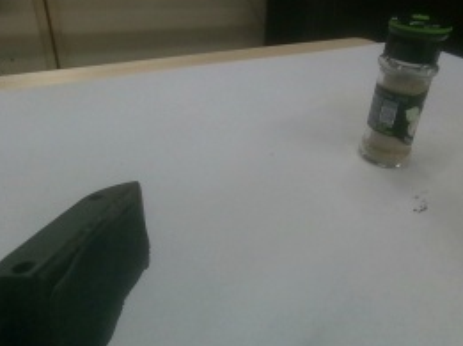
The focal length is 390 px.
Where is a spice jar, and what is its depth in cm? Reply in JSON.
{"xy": [407, 61], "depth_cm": 26.2}
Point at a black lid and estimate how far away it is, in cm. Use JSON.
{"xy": [417, 34], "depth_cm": 25.3}
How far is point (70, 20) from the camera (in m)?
1.358
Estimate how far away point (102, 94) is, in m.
0.351
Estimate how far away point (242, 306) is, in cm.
18.0
